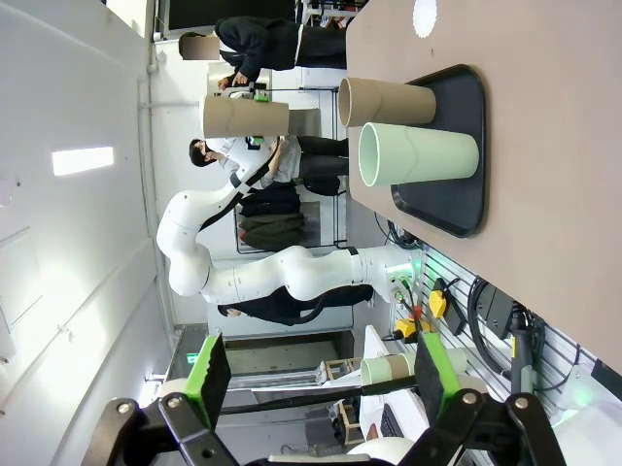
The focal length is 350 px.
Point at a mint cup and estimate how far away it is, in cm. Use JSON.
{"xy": [396, 154], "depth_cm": 42.5}
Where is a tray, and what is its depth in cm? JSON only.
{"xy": [450, 204], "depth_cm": 55.1}
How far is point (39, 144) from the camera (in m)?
2.011
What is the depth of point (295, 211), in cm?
429.7
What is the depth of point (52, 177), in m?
2.226
